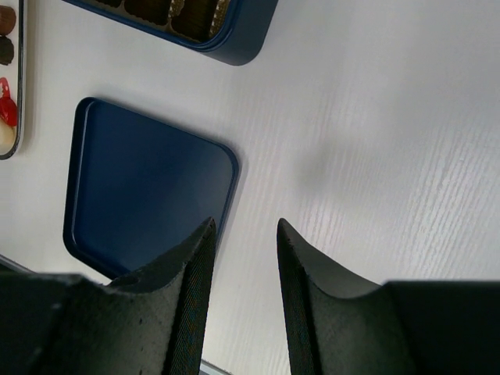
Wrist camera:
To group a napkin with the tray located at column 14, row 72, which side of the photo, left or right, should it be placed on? Left
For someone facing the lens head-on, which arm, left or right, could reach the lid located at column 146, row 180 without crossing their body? Right
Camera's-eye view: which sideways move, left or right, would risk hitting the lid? Left
